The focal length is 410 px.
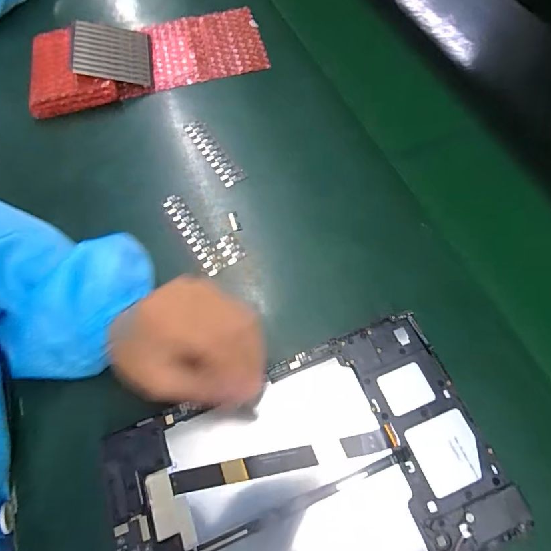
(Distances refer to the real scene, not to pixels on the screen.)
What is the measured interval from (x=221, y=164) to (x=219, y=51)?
0.556 feet

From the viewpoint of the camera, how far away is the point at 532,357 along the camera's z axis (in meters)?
0.314

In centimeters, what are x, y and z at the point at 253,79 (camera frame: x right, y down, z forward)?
(-2.5, -22.5, 46.5)

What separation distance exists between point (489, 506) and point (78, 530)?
28.1 centimetres

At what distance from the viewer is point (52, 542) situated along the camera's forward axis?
299 mm

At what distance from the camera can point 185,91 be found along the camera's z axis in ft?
1.512

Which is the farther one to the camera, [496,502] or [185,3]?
[185,3]

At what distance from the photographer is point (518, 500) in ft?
0.828

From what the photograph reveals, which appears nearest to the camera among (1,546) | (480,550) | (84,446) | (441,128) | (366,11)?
(480,550)

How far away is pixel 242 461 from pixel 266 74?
0.405m

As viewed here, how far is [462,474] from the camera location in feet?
0.925

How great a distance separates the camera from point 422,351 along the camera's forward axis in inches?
11.63

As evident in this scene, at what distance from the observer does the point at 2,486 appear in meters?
0.291

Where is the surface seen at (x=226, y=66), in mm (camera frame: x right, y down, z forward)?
(-57, -243, 470)

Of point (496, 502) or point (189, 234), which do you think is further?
point (189, 234)

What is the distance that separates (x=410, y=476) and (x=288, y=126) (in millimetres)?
348

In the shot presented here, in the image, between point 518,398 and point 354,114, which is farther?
point 354,114

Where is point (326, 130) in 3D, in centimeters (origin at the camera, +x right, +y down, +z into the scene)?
(5.4, -15.6, 43.5)

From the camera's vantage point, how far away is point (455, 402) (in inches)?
11.06

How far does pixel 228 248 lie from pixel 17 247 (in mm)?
164

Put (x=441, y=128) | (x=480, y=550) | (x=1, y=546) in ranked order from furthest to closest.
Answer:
(x=441, y=128) → (x=1, y=546) → (x=480, y=550)

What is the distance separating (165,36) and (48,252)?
334 millimetres

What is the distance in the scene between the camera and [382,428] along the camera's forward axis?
27.7 centimetres
